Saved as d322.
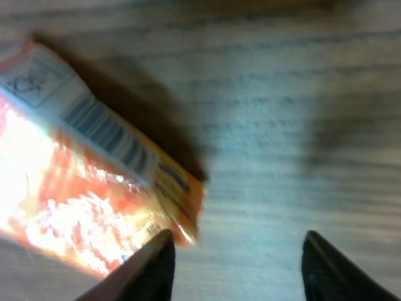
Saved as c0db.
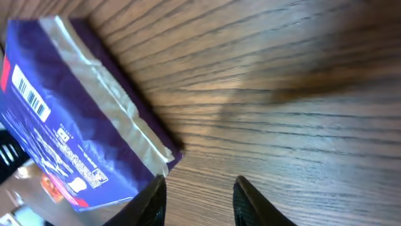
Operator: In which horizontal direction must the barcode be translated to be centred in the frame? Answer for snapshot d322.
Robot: right
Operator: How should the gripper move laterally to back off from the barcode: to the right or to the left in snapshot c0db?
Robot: right
